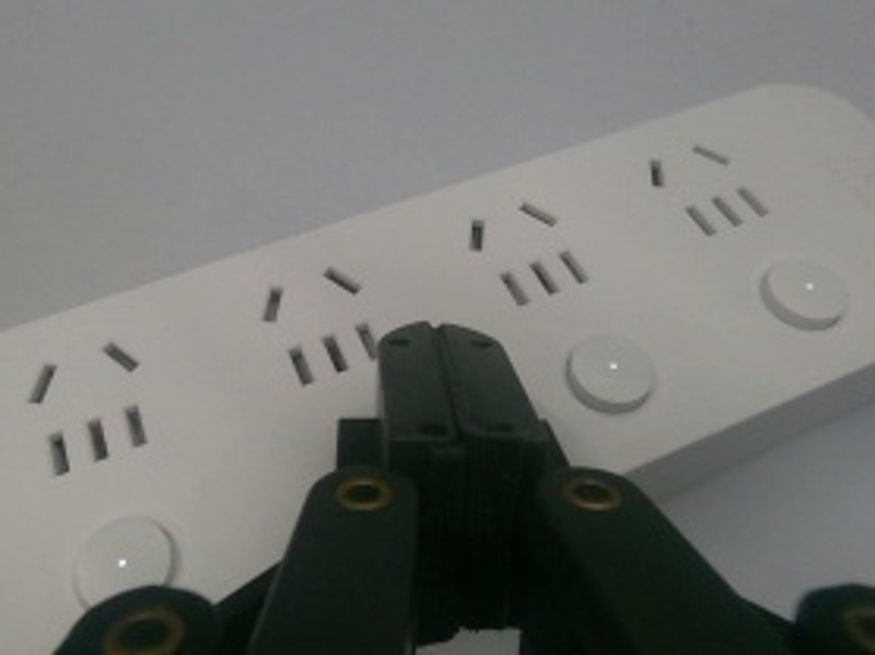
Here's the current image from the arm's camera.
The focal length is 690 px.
Question: Hey, how wide's the round switch button at pixel <612, 373> (mm)?
Answer: I'd put it at 15 mm.

Question: The round switch button at pixel <612, 373> is how far from the camera (mm)?
Answer: Somewhere near 117 mm.

